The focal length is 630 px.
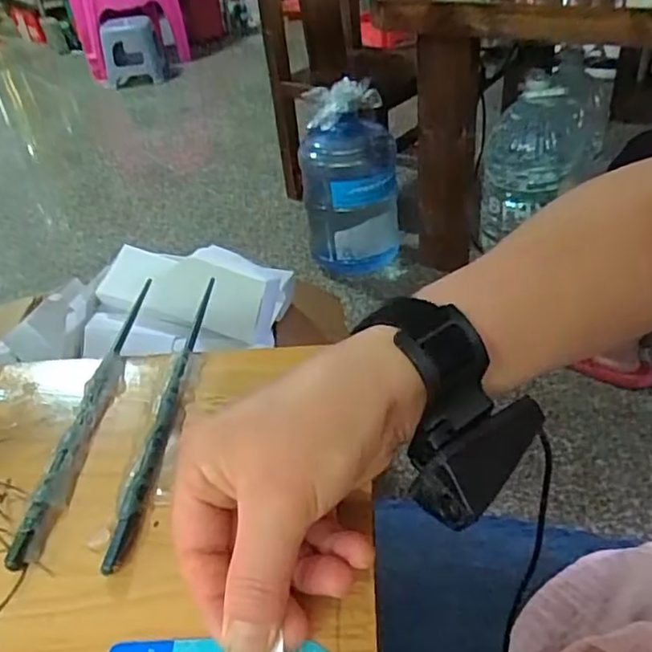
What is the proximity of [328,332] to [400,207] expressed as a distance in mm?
668

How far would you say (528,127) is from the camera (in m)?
1.584

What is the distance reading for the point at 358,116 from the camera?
5.319ft

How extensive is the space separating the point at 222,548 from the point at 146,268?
0.810m

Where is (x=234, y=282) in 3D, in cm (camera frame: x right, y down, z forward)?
(-13.1, -6.3, 90.4)

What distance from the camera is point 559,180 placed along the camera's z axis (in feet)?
5.162

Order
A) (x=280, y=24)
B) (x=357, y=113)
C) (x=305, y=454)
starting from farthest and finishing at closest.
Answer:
(x=280, y=24) > (x=357, y=113) > (x=305, y=454)

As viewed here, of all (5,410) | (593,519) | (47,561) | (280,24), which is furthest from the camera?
(280,24)

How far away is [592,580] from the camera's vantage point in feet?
1.497

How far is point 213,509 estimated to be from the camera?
253mm

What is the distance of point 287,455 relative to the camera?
0.241 metres

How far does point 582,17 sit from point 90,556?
1231mm

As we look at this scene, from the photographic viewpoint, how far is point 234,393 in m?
0.372

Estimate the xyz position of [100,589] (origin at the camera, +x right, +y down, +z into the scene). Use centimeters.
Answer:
(-9.9, 11.6, 27.7)

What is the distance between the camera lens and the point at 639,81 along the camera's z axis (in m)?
2.329

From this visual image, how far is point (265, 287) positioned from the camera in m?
0.893

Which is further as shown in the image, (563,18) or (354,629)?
(563,18)

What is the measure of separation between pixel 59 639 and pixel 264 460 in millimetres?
120

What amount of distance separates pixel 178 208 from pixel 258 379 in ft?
6.871

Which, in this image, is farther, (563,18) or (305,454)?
(563,18)

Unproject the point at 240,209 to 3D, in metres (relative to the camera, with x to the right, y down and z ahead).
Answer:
(-0.303, -0.411, 2.232)

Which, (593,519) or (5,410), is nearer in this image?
(5,410)

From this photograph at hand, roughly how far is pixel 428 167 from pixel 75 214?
145.7cm
